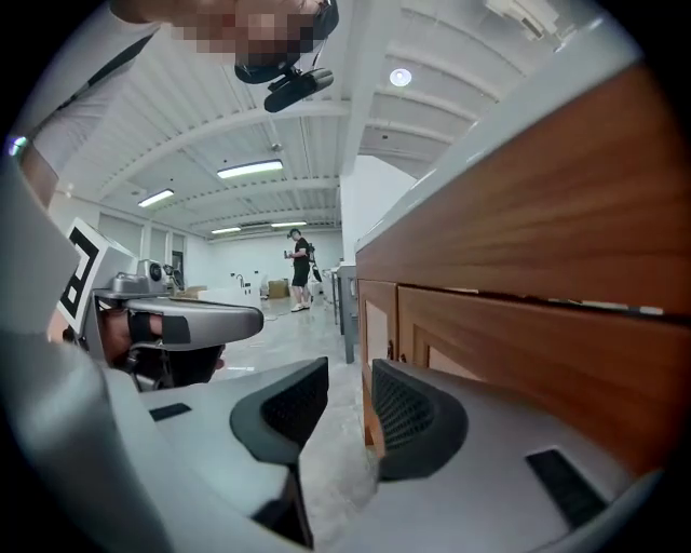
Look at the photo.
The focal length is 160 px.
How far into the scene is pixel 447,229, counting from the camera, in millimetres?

107 millimetres

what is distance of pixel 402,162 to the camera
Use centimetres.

703.4 centimetres

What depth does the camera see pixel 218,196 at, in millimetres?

3131 millimetres

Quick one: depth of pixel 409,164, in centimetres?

721.5 centimetres

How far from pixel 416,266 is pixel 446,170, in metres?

0.089 metres

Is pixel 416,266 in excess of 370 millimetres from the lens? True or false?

false

